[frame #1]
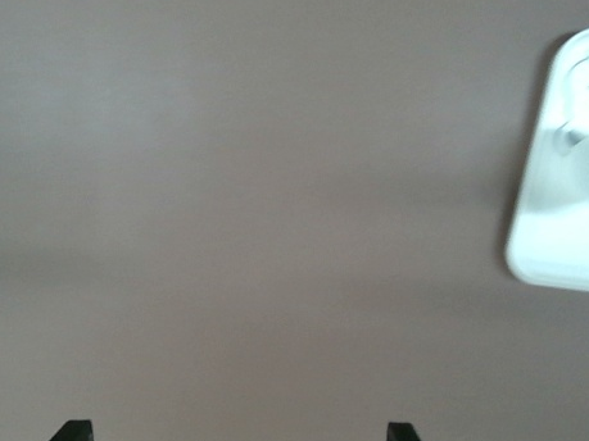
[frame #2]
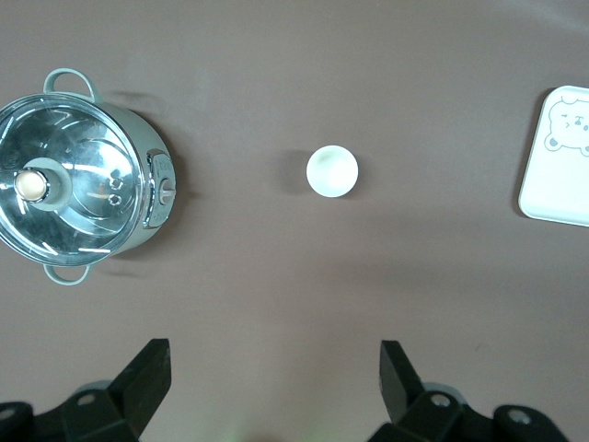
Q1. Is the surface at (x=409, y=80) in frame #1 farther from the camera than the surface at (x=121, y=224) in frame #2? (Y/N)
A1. N

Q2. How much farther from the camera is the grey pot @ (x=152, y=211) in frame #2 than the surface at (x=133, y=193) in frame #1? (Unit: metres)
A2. 0.076 m

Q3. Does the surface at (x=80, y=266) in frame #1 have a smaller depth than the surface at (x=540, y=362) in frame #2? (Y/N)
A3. Y

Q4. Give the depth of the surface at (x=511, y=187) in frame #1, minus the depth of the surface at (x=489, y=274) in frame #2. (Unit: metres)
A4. -0.179 m

